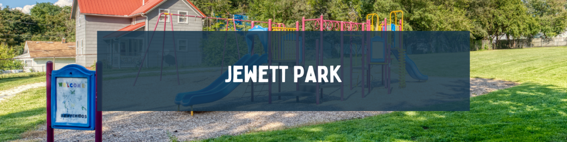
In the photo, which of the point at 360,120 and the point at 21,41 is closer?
the point at 360,120

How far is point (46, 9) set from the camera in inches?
2544

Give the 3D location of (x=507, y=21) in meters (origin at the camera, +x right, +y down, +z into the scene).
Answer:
(26.79, -5.97, 42.62)

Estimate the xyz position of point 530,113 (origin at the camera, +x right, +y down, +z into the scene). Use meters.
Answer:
(4.33, 0.74, 6.24)

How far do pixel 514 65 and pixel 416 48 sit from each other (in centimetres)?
2317

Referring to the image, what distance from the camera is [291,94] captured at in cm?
845

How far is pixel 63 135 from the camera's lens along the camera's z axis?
18.3ft

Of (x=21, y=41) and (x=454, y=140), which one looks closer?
(x=454, y=140)

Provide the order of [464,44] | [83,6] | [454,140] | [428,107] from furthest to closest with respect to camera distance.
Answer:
[464,44], [83,6], [428,107], [454,140]

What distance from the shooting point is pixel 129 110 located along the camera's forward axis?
8.22m

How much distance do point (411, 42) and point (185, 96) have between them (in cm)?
4005

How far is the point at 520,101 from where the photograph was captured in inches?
301

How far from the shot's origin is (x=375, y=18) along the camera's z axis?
123 ft

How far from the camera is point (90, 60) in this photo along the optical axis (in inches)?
934

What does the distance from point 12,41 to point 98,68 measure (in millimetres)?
53916

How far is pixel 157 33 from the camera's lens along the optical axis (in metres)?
24.9

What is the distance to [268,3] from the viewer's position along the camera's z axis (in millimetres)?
35531

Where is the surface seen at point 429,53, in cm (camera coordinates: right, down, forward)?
(1709, -207, 4159)

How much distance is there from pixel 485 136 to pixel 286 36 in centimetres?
553

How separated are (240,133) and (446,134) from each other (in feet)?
9.94

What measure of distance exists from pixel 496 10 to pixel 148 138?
47.4 m

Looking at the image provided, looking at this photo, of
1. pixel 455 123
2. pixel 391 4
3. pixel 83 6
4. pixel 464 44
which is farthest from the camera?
pixel 464 44
